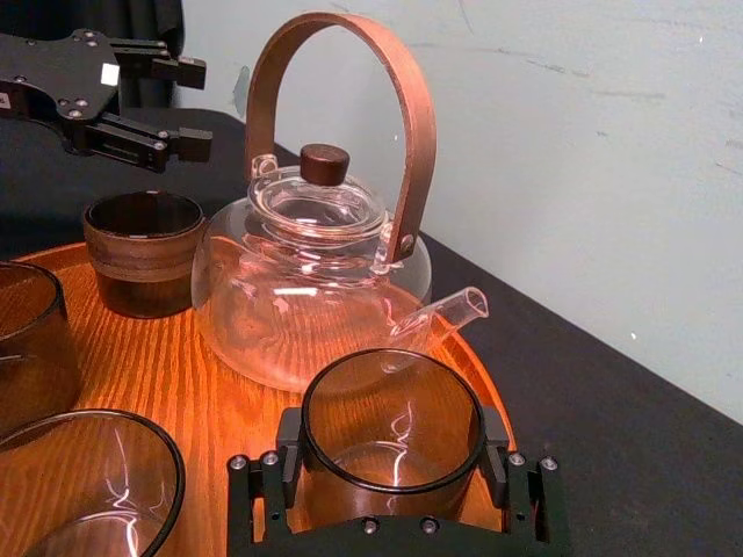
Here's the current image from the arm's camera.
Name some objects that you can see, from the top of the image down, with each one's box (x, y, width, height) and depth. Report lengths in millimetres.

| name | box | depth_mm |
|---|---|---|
| glass teapot | [192, 13, 245, 378] | 235 |
| round wooden tray | [22, 244, 493, 313] | 258 |

